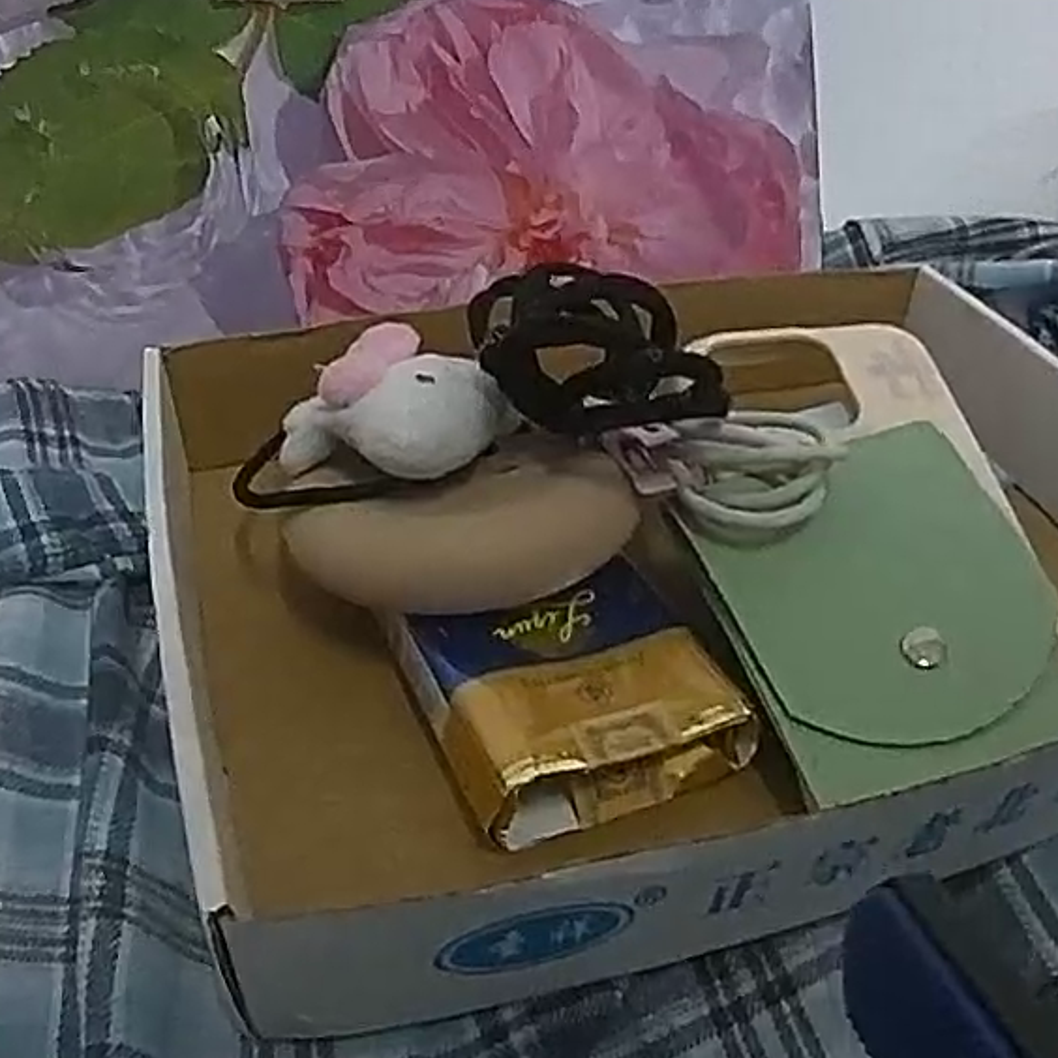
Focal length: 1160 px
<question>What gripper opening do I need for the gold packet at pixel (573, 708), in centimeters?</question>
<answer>5.7 cm.</answer>
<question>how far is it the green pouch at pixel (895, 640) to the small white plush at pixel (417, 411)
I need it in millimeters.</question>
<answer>107 mm.</answer>
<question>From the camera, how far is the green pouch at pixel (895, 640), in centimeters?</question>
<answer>21.3 cm.</answer>
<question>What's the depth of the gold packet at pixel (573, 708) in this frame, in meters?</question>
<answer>0.214 m.</answer>
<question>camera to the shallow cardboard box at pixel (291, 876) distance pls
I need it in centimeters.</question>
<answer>20.7 cm.</answer>
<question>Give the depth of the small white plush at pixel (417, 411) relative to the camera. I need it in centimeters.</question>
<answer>23.0 cm.</answer>
